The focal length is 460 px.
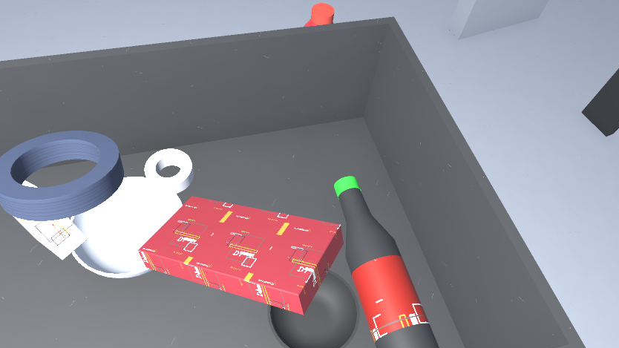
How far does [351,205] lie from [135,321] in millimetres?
271

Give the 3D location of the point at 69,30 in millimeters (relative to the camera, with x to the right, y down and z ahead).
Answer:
(-1089, -653, 2069)

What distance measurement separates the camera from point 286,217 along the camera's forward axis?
0.451 meters

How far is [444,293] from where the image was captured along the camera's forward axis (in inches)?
20.78

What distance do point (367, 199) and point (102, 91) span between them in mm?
344

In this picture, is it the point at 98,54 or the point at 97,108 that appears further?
the point at 97,108

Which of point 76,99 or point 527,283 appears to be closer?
point 527,283

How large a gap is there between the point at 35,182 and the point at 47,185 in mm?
17

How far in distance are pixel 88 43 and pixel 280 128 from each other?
5.736 feet

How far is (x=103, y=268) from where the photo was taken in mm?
498

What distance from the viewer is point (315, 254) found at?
0.404 m

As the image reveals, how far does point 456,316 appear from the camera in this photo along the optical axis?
510 millimetres

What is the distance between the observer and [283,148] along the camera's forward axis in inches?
25.10

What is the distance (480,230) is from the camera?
435 millimetres

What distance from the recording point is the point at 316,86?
1.969ft

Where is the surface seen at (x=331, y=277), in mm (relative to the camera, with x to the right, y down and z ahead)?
(24, 115, 510)

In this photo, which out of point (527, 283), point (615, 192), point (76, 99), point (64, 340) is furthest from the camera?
point (615, 192)
